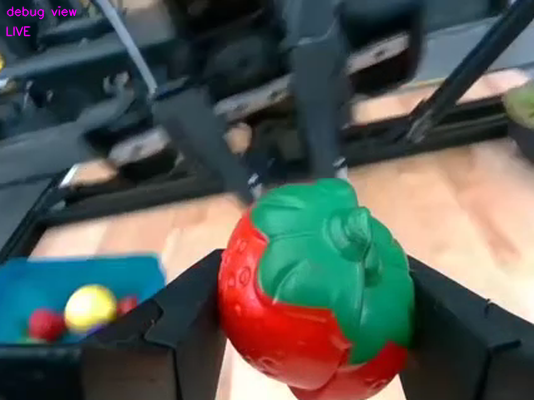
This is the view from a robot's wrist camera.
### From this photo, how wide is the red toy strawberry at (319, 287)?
3.9 centimeters

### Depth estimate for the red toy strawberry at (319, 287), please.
7.2 centimeters

